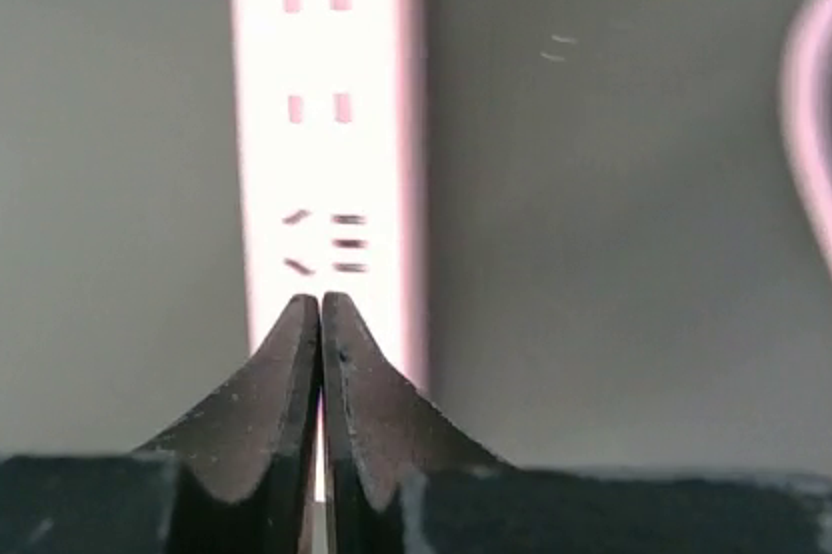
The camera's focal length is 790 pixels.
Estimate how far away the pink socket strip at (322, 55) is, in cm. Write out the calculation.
Real span: about 5.0 cm
Edge pixels: (235, 57), (423, 54)
Span in pixels = sqrt((423 - 235)^2 + (57 - 54)^2) = 188 px
Distance = focal length * real span / span in pixels = 790 * 5.0 / 188 = 21.0 cm
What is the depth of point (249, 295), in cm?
24.5
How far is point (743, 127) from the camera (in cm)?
20.0
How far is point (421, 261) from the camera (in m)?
0.227
